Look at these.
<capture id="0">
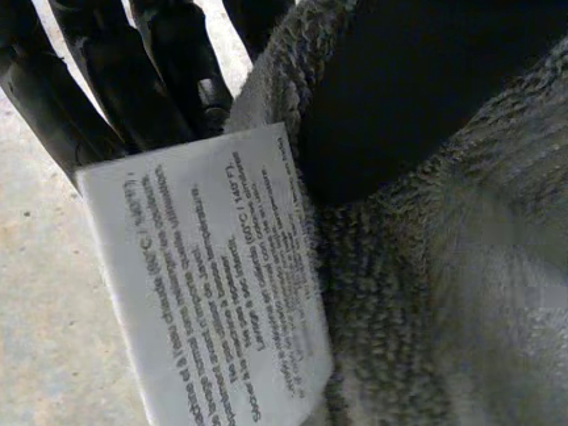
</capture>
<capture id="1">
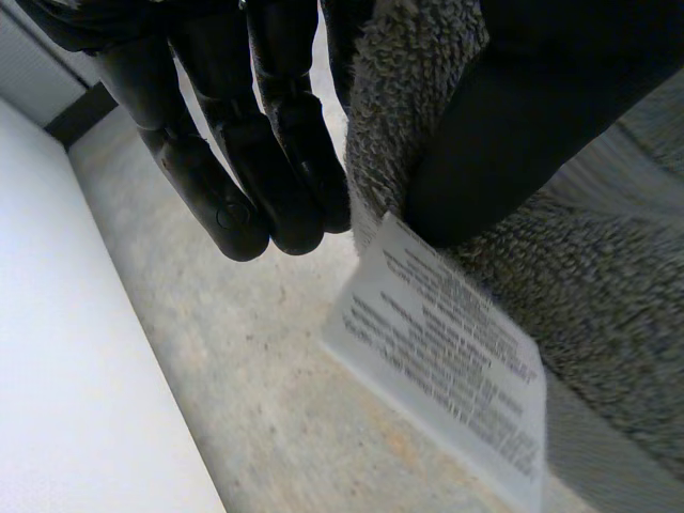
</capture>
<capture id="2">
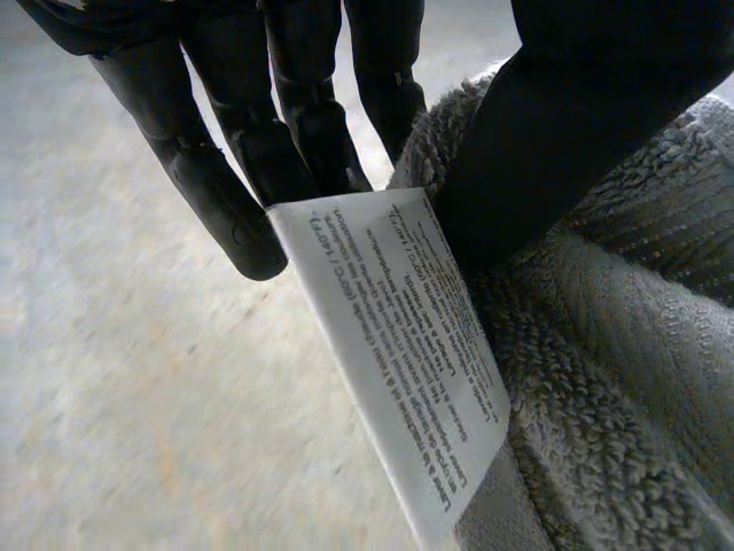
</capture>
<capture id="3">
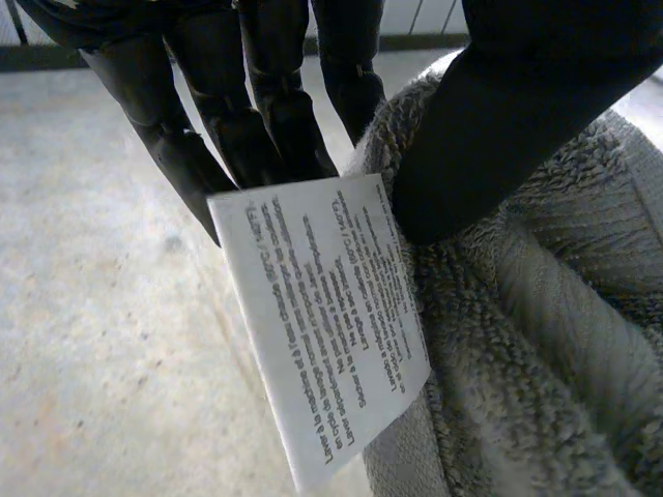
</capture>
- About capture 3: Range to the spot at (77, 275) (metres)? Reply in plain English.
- 0.779 m, roughly.
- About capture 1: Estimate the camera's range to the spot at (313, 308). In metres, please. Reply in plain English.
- It's roughly 0.617 m from the lens.
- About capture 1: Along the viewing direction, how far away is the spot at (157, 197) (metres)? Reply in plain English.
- Its depth is about 0.910 m.
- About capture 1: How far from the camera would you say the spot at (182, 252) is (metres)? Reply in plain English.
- 0.796 m.
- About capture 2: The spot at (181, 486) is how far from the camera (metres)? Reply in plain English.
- 0.600 m.
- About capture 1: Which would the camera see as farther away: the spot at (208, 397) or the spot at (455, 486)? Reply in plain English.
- The more distant is the spot at (208, 397).
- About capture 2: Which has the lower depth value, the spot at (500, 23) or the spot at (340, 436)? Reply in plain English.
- The spot at (340, 436).
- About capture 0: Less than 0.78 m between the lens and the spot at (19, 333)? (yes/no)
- Yes.
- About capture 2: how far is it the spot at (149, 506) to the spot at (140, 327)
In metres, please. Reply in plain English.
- 0.261 m
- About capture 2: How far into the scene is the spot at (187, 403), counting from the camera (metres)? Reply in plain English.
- It's about 0.652 m away.
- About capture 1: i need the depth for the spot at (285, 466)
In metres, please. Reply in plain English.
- 0.528 m or so.
